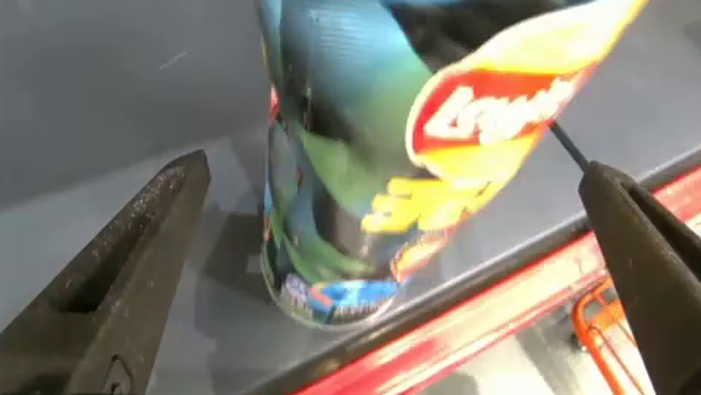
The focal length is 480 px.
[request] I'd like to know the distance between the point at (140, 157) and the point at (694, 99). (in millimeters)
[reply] Approx. 358 mm.
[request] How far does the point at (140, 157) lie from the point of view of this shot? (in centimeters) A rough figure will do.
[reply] Approx. 24 cm.
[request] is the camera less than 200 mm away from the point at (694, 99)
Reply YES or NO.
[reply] NO.
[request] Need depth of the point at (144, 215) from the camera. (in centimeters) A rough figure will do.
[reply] Approx. 10 cm.
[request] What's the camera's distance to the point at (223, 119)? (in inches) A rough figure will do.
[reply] Approx. 10 in.
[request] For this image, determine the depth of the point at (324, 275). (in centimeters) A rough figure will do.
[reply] Approx. 15 cm.
